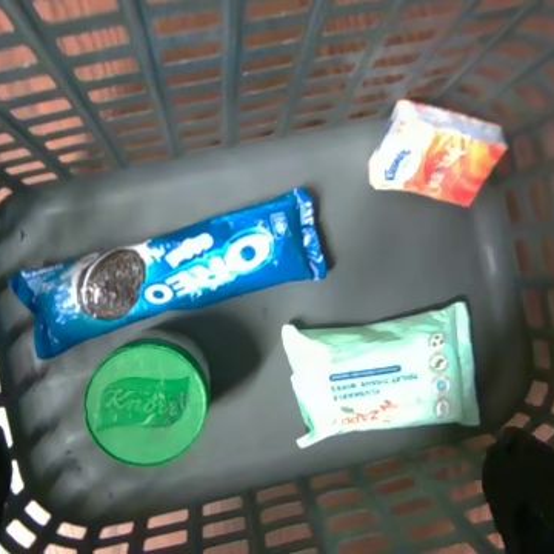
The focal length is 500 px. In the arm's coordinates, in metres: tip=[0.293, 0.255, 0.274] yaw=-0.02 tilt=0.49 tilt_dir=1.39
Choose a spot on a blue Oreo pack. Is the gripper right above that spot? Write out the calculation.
Blue Oreo pack: at (170, 273)
Going straight down, the gripper lands at: (208, 337)
Gap right in the picture: about -0.027 m
Gap up in the picture: about 0.043 m
Picture right, in the arm's axes = (cos(yaw), sin(yaw)) = (cos(-0.02), sin(-0.02)) = (1.000, -0.020)
Picture up, in the arm's axes = (-sin(yaw), cos(yaw)) = (0.020, 1.000)
Move = gap right * picture right + gap up * picture up = -0.027 * (1.000, -0.020) + 0.043 * (0.020, 1.000) = (-0.026, 0.044) m
Target = tip + move = (0.293, 0.255) + (-0.026, 0.044) = (0.267, 0.299) m
Length of the move = sqrt((-0.026)^2 + 0.044^2) = 0.051 m
Lined up (within 0.02 m)? 0.051 >= 0.02, so no
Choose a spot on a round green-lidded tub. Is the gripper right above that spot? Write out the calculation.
Round green-lidded tub: at (145, 403)
Going straight down, the gripper lands at: (208, 337)
Gap right in the picture: about -0.035 m
Gap up in the picture: about -0.029 m
Picture right, in the arm's axes = (cos(yaw), sin(yaw)) = (cos(-0.02), sin(-0.02)) = (1.000, -0.020)
Picture up, in the arm's axes = (-sin(yaw), cos(yaw)) = (0.020, 1.000)
Move = gap right * picture right + gap up * picture up = -0.035 * (1.000, -0.020) + (-0.029) * (0.020, 1.000) = (-0.036, -0.028) m
Target = tip + move = (0.293, 0.255) + (-0.036, -0.028) = (0.257, 0.227) m
Length of the move = sqrt((-0.036)^2 + (-0.028)^2) = 0.046 m
Lined up (within 0.02 m)? 0.046 >= 0.02, so no
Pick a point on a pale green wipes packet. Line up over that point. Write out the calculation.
Pale green wipes packet: at (383, 371)
Going straight down, the gripper lands at: (208, 337)
Gap right in the picture: about 0.115 m
Gap up in the picture: about -0.020 m
Picture right, in the arm's axes = (cos(yaw), sin(yaw)) = (cos(-0.02), sin(-0.02)) = (1.000, -0.020)
Picture up, in the arm's axes = (-sin(yaw), cos(yaw)) = (0.020, 1.000)
Move = gap right * picture right + gap up * picture up = 0.115 * (1.000, -0.020) + (-0.020) * (0.020, 1.000) = (0.115, -0.022) m
Target = tip + move = (0.293, 0.255) + (0.115, -0.022) = (0.408, 0.233) m
Length of the move = sqrt(0.115^2 + (-0.022)^2) = 0.117 m
Lined up before the move (within 0.02 m)? 0.117 >= 0.02, so no
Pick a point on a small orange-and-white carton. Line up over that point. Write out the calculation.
Small orange-and-white carton: at (440, 154)
Going straight down, the gripper lands at: (208, 337)
Gap right in the picture: about 0.149 m
Gap up in the picture: about 0.123 m
Picture right, in the arm's axes = (cos(yaw), sin(yaw)) = (cos(-0.02), sin(-0.02)) = (1.000, -0.020)
Picture up, in the arm's axes = (-sin(yaw), cos(yaw)) = (0.020, 1.000)
Move = gap right * picture right + gap up * picture up = 0.149 * (1.000, -0.020) + 0.123 * (0.020, 1.000) = (0.151, 0.120) m
Target = tip + move = (0.293, 0.255) + (0.151, 0.120) = (0.444, 0.375) m
Length of the move = sqrt(0.151^2 + 0.120^2) = 0.193 m
Lined up before the move (within 0.02 m)? 0.193 >= 0.02, so no
